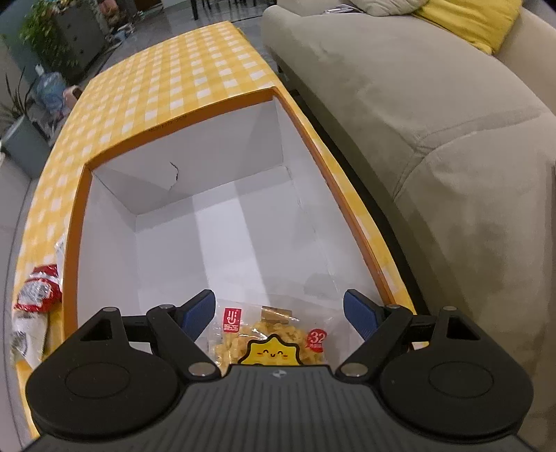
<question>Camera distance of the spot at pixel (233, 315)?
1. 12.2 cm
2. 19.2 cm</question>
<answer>2</answer>
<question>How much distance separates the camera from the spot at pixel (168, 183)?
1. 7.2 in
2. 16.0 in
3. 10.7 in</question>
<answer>3</answer>
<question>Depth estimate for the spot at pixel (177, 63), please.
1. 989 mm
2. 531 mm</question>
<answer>2</answer>
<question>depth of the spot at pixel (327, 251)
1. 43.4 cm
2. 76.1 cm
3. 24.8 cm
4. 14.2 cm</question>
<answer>3</answer>
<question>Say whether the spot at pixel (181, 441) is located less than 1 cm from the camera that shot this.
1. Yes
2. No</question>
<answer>2</answer>
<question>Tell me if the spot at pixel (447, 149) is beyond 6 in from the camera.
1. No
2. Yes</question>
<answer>2</answer>
